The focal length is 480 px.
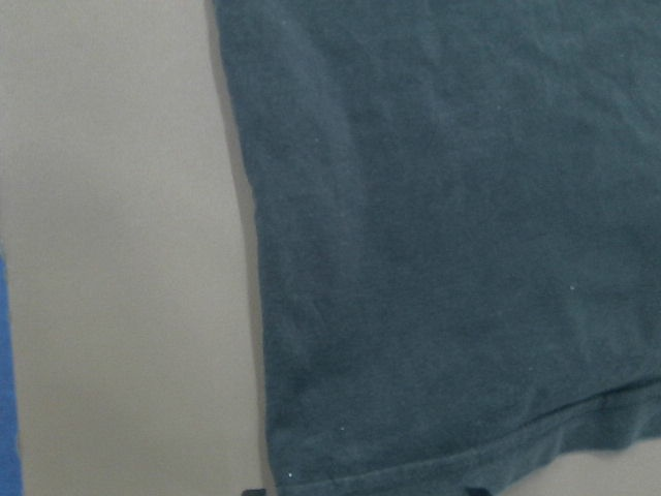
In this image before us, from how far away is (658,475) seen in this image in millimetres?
185

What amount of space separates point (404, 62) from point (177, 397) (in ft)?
0.508

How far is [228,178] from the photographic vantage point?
0.600 ft

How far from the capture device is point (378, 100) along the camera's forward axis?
19.0 cm

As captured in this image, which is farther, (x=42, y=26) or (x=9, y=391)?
(x=42, y=26)

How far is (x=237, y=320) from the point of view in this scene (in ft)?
0.573

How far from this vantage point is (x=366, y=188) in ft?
0.604

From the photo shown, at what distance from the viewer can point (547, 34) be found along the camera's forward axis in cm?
20.4

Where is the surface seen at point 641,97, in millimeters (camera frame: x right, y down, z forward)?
(132, -65, 203)

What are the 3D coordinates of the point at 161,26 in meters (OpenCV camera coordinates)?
(-0.067, -0.089, 0.190)

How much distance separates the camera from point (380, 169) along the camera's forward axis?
186 millimetres

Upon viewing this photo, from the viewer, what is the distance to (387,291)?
0.179m

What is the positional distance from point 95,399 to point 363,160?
129 millimetres

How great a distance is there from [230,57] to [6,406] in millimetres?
149

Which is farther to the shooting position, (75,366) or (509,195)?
(509,195)

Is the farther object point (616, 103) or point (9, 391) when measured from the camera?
point (616, 103)

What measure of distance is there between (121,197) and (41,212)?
0.093 ft

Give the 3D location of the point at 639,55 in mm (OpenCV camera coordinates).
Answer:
(133, -84, 206)

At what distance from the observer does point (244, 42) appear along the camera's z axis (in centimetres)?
18.7

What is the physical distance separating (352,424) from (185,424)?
0.192 ft

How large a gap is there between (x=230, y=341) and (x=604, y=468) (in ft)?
0.494
